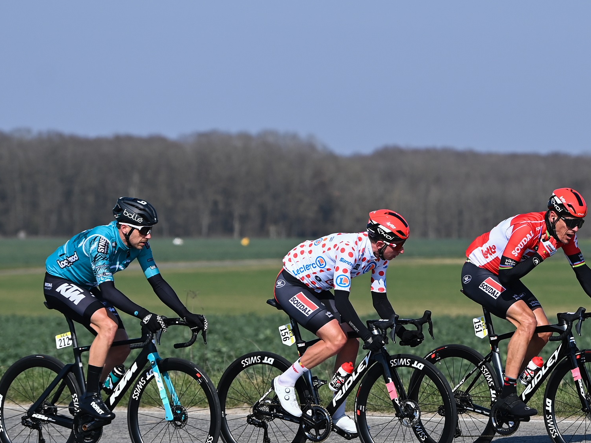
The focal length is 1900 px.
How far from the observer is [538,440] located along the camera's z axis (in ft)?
51.8

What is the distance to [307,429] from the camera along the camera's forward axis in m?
13.9

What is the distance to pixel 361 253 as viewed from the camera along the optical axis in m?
13.6

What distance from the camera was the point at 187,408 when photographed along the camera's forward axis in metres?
13.4

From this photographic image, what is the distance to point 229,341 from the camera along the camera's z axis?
36.6 metres

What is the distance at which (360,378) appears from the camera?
14.0 m

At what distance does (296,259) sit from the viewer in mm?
14218

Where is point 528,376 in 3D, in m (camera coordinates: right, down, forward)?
(1.75, 1.16, 14.21)

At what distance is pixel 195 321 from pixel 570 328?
2792mm

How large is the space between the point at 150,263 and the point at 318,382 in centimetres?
158

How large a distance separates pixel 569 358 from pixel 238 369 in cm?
249

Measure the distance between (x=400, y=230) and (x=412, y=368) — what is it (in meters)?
1.07

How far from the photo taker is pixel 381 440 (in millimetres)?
13970

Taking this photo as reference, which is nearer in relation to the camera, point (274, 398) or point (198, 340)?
point (274, 398)

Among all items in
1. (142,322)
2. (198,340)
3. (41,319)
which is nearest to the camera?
(142,322)

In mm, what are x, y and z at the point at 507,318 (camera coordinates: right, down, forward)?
(1590, 730, 14246)

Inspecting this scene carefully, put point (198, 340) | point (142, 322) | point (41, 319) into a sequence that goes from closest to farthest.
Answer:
point (142, 322), point (198, 340), point (41, 319)

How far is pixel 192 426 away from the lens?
43.8ft

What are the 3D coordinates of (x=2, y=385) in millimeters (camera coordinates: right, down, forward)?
(-2274, 1277, 14775)

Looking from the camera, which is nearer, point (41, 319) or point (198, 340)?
point (198, 340)

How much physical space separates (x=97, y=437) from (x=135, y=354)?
70.1 ft

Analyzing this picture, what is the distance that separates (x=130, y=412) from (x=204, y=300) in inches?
2522
